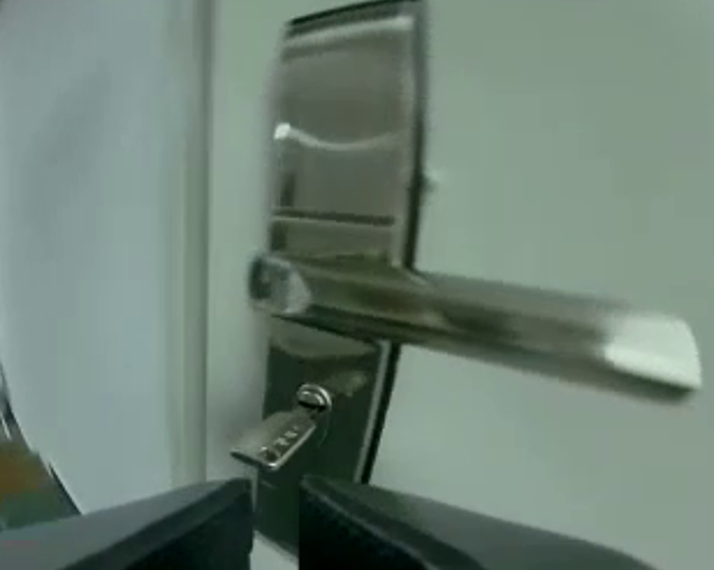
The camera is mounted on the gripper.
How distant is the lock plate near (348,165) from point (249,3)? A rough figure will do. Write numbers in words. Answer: one hundred thirty-eight millimetres
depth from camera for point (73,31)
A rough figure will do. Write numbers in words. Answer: four hundred sixty-six millimetres
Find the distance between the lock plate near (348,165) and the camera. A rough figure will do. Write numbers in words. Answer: one hundred seventy millimetres
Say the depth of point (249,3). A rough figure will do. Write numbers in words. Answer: one hundred eighty-eight millimetres
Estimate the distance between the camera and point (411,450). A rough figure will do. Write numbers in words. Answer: one hundred eighty-one millimetres
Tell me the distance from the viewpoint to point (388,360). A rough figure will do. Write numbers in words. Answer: one hundred seventy-six millimetres
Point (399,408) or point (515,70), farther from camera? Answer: point (399,408)
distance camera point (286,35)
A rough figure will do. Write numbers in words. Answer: one hundred eighty millimetres
